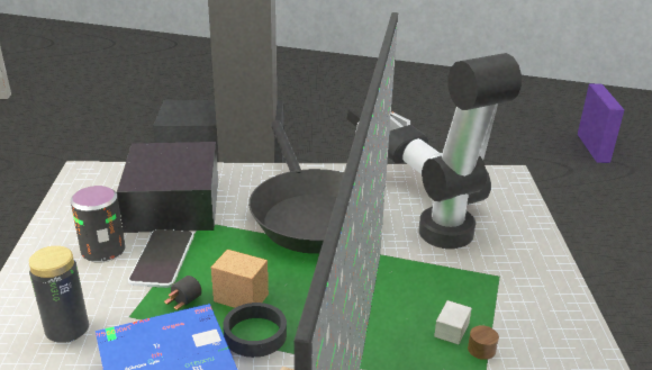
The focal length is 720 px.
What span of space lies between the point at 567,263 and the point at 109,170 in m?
0.892

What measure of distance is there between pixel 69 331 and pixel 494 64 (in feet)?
2.366

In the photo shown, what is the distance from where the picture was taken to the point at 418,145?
136.6 cm

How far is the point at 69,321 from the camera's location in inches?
39.37

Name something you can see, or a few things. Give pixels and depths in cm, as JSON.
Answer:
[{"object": "plug", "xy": [184, 291], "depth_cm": 107.8}, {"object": "pan", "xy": [296, 201], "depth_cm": 135.9}, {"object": "phone", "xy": [161, 259], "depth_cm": 118.6}]

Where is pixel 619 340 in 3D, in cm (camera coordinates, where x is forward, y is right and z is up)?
(235.4, 95.8, -50.6)

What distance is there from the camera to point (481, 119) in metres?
1.109

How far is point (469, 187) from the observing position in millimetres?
1199

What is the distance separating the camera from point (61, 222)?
1291 mm

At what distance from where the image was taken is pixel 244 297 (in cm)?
107.6

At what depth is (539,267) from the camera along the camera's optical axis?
47.39 inches

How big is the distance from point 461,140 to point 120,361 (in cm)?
60.5

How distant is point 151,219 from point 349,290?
2.446 feet

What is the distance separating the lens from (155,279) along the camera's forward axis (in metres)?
1.139

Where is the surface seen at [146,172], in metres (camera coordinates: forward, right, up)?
(1.281, -0.319, 0.022)
